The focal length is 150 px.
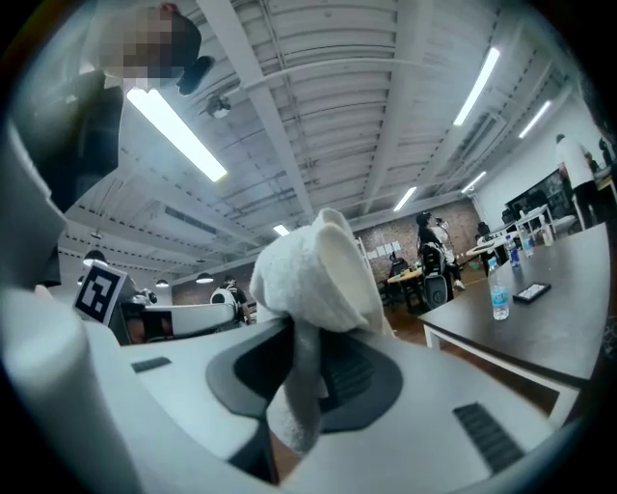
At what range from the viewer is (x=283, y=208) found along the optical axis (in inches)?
135.32

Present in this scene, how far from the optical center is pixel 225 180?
6.852 ft

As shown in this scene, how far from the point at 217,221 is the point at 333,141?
2625mm

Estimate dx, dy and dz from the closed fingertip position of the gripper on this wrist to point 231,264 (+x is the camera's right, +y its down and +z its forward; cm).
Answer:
(-264.2, 62.8, 456.3)

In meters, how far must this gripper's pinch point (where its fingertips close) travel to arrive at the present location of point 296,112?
2.103

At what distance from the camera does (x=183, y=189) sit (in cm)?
188.6

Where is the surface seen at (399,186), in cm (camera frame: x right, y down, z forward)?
(264.9, -170.3, 368.2)

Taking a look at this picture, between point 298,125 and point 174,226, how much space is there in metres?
2.775

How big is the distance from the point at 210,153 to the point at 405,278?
318.7 centimetres

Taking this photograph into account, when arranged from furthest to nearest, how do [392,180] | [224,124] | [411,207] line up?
[411,207] > [392,180] > [224,124]

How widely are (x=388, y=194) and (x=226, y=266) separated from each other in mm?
5454

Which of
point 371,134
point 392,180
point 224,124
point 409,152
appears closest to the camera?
point 224,124

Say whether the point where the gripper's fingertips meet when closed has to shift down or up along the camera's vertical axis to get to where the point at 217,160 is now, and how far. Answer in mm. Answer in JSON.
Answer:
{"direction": "up", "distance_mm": 914}

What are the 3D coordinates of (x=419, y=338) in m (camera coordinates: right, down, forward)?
(1.433, 1.200, 1.418)

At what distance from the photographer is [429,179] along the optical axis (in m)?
2.984

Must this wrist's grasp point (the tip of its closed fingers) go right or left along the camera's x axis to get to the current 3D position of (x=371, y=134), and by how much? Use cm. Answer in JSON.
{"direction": "right", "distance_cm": 100.9}

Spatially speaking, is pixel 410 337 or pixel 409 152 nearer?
pixel 410 337

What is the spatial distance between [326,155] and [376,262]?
3.446 metres

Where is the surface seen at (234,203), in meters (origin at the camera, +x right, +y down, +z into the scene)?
(-1.490, -0.848, 2.698)

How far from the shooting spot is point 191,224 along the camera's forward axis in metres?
2.391

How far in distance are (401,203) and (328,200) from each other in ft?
6.212

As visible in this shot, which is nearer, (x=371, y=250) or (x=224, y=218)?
(x=224, y=218)

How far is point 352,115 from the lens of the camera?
1.545 meters

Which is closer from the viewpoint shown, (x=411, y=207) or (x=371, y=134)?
(x=371, y=134)

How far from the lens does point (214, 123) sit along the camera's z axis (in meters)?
1.205

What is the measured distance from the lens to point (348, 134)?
1.853 meters

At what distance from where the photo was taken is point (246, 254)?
180.01 inches
